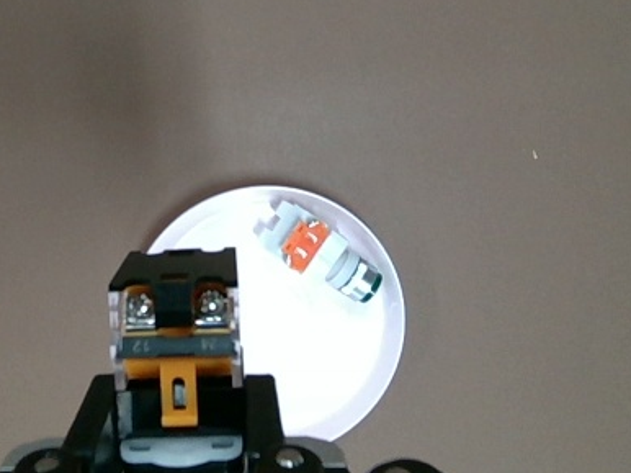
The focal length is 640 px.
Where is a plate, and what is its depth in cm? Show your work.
Location: (331, 347)
Edge pixels: (224, 192), (380, 399)
Size in pixels = √((380 - 224)² + (399 - 192)²) = 259 px
True size ≈ 17.3 cm
Distance from the camera = focal length · true size / size in pixels = 640 · 17.3 / 259 = 42.7 cm
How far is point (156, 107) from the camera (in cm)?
42.2
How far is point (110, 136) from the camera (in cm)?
42.3
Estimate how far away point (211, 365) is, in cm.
13.9
